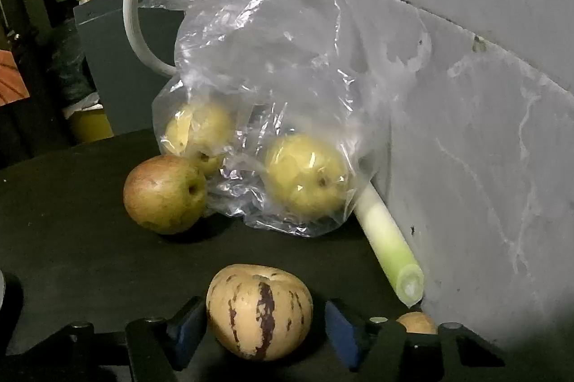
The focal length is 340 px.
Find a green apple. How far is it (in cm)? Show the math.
Position in the image: (308, 173)
Edges: (266, 168), (348, 186)
Span in the image = √((348 - 266)² + (186 - 168)²) = 84 px
Actual span ≈ 5.0 cm
Depth = focal length · actual span / span in the image = 340 · 5.0 / 84 = 20.2 cm
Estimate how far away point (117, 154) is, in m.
0.308
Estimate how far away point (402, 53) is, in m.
0.144
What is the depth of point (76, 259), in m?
0.222
